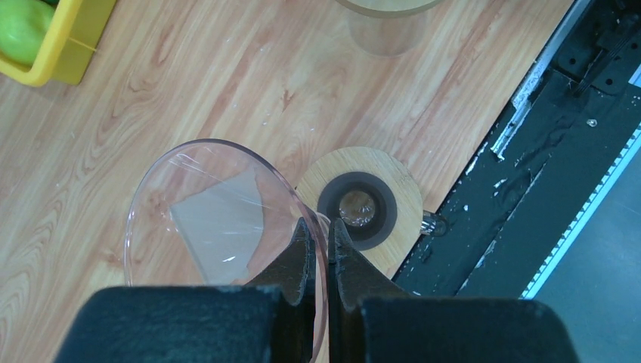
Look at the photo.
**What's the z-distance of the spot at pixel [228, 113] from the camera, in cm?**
37.1 cm

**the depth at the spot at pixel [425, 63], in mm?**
347 mm

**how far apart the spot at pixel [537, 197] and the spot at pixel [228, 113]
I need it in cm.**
34.3 cm

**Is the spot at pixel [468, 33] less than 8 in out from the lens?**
Nope

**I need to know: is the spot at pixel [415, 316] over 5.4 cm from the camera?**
Nope

